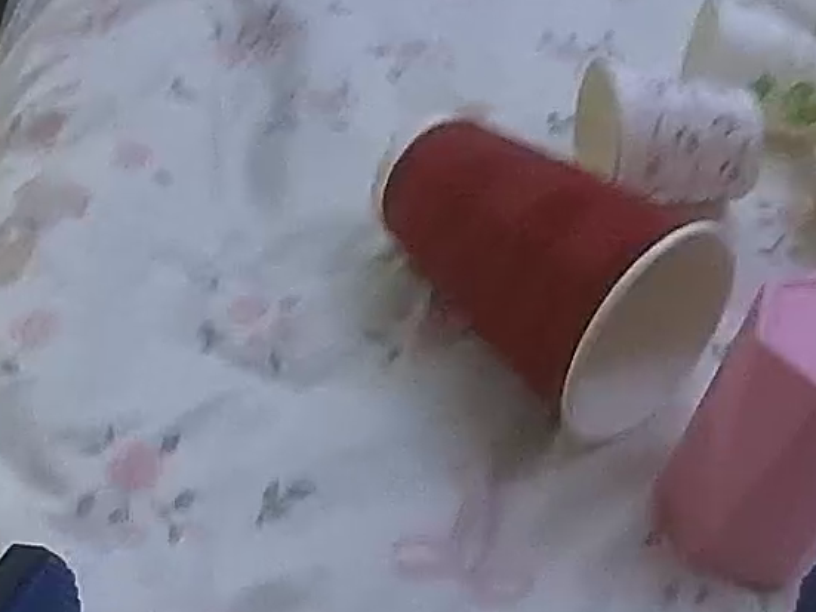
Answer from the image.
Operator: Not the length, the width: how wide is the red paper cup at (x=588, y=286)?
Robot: 7.1 centimetres
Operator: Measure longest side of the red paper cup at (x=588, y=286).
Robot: 13.4 centimetres
